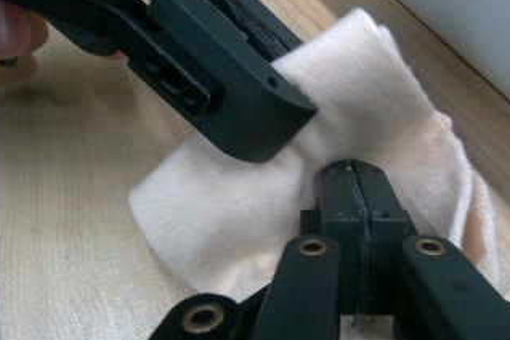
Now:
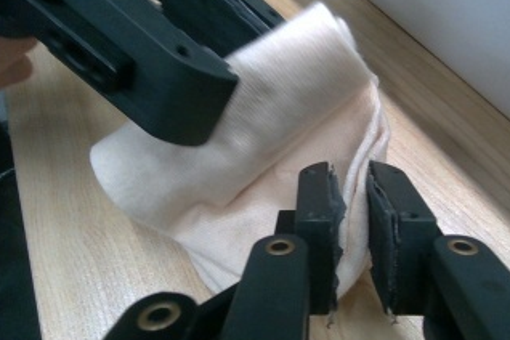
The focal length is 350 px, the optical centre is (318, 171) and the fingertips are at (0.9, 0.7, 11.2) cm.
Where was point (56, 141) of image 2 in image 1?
[43, 140]
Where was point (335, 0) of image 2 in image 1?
[366, 2]
